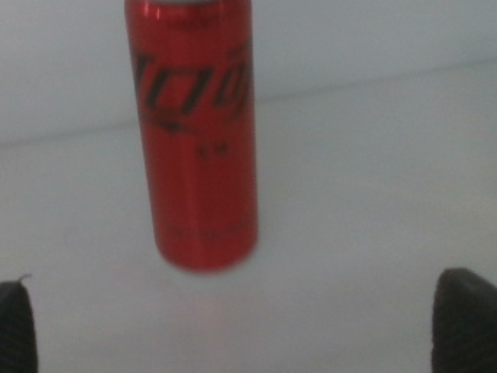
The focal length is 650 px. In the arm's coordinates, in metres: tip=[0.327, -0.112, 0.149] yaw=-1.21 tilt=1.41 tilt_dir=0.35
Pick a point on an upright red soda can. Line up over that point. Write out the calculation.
Upright red soda can: at (192, 113)
Where the gripper would land: below the picture
Gap right in the picture ~ -0.010 m
Gap up in the picture ~ 0.162 m
Picture right, in the arm's axes = (cos(yaw), sin(yaw)) = (cos(-1.21), sin(-1.21)) = (0.353, -0.936)
Picture up, in the arm's axes = (-sin(yaw), cos(yaw)) = (0.936, 0.353)
Move = gap right * picture right + gap up * picture up = -0.010 * (0.353, -0.936) + 0.162 * (0.936, 0.353) = (0.148, 0.067) m
New position = tip + move = (0.327, -0.112) + (0.148, 0.067) = (0.475, -0.045) m
Distance to move = sqrt(0.148**2 + 0.067**2) = 0.162 m
Already lined up (within 0.02 m)? 0.162 >= 0.02, so no
